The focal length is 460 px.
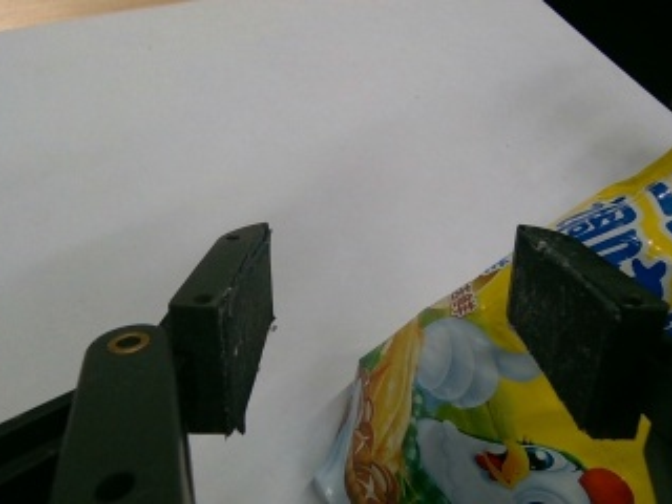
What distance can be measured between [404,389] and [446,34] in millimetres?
359

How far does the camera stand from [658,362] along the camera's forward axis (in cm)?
6.7

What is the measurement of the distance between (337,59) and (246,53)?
0.218 ft

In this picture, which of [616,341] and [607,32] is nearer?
[616,341]

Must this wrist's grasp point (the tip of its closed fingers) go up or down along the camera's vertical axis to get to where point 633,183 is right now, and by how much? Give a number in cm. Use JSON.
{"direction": "up", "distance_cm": 2.1}

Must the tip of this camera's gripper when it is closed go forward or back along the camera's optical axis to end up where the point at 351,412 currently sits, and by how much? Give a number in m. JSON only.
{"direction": "forward", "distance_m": 0.057}

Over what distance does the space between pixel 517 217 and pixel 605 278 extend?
244 mm

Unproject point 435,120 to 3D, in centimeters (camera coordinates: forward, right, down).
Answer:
(32.8, 7.2, -9.5)

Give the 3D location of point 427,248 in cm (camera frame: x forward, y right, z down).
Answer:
(26.1, 5.2, -0.2)

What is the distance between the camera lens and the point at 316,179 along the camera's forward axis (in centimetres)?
25.7

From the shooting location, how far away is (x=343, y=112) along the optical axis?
0.969 feet

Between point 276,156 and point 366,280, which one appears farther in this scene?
point 276,156

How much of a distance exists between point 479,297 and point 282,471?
10.2 cm

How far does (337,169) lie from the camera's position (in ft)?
0.876

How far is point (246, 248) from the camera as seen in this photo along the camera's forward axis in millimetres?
94

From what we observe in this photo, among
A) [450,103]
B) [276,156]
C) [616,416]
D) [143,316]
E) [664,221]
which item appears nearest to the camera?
[616,416]

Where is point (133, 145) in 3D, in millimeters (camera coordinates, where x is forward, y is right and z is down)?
(226, -99, -52)

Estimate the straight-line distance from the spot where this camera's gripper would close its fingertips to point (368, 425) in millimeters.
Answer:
66

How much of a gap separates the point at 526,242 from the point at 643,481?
58 millimetres

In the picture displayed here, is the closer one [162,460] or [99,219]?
[162,460]

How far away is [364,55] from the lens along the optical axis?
339 mm

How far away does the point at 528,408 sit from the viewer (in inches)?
4.45

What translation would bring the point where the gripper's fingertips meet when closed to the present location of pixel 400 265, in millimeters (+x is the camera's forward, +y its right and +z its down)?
(135, 22, 5)

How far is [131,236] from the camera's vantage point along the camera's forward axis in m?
0.201

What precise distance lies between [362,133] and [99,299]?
0.182m

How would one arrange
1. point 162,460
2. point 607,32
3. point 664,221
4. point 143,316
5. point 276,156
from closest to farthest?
point 162,460, point 664,221, point 143,316, point 276,156, point 607,32

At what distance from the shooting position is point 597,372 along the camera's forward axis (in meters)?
0.070
